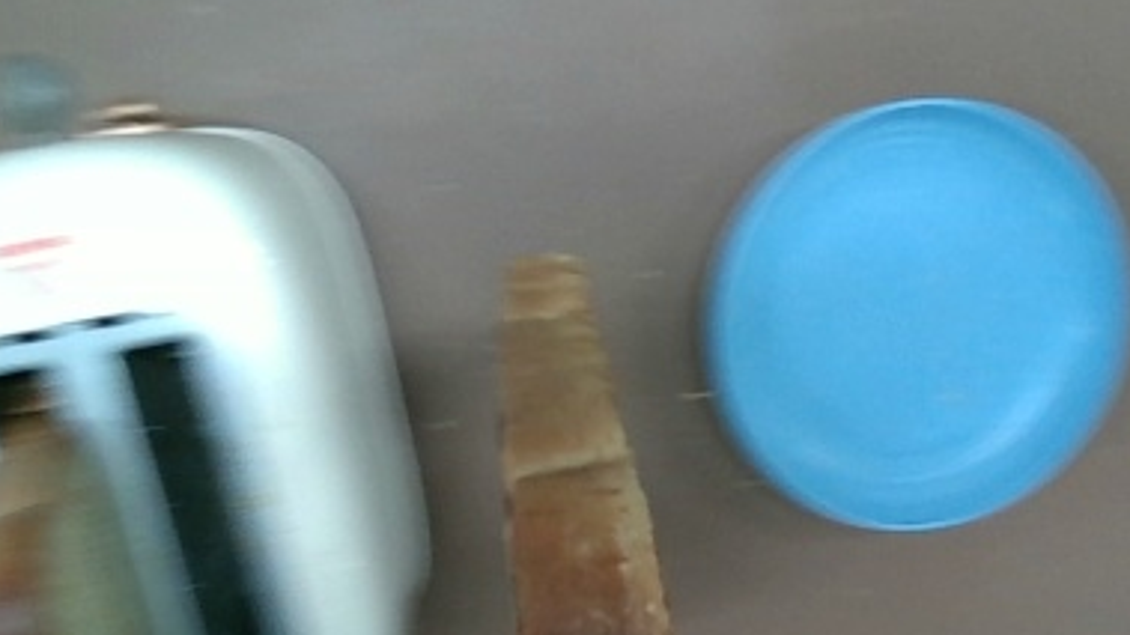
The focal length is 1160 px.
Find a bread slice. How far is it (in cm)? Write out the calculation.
Position in the image: (588, 594)
Edge pixels: (510, 553), (652, 540)
Size in the image = sqrt((652 - 510)**2 + (553 - 540)**2) = 143 px
Real size ~ 1.8 cm
Depth = focal length * real size / size in the image = 1160 * 1.8 / 143 = 14.6 cm
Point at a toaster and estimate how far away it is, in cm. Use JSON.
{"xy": [153, 278], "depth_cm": 33.2}
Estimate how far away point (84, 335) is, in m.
0.335
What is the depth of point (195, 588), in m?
0.359
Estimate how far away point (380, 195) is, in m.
0.493
